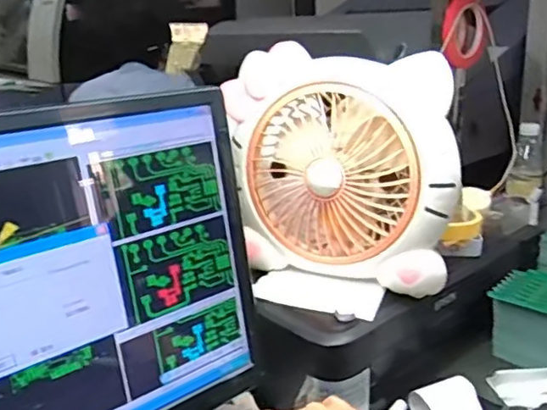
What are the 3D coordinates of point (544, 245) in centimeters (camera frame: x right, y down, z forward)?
(37.3, 5.5, 79.7)

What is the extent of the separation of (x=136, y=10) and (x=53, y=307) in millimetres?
1580

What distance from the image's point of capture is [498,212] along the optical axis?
907 mm

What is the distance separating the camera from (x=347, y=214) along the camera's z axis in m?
0.633

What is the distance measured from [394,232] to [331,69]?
18.6cm

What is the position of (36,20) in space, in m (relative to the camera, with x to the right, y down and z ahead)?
(-1.046, -0.813, 2.626)

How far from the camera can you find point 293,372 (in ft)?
1.997

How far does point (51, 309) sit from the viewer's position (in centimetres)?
46.7

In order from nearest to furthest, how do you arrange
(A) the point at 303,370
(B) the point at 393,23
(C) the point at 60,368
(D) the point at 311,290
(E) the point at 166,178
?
(C) the point at 60,368 → (E) the point at 166,178 → (A) the point at 303,370 → (D) the point at 311,290 → (B) the point at 393,23

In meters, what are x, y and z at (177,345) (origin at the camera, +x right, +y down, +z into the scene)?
(-0.087, 0.127, 0.537)

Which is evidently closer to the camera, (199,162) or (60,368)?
(60,368)

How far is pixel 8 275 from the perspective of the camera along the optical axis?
44.1cm

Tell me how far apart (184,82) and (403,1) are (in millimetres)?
876

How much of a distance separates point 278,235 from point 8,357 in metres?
0.320

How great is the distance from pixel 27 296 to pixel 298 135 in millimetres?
358

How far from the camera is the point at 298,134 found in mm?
694

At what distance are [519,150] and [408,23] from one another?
635 millimetres

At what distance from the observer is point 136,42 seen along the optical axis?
6.170ft

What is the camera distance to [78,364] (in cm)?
47.9

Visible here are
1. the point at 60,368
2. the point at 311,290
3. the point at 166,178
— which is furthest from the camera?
the point at 311,290

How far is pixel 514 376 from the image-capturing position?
0.675 m

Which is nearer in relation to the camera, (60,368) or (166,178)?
(60,368)
